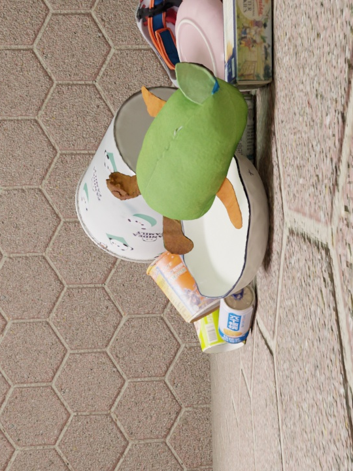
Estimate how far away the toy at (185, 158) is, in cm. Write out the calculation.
Endpoints: (179, 62), (179, 254)
Physical size ≈ 23.3 cm
Size in pixels = 254 - 62 = 192 px
Focal length ≈ 600 px
Distance from the camera = focal length * physical size / size in pixels = 600 * 23.3 / 192 = 72.8 cm
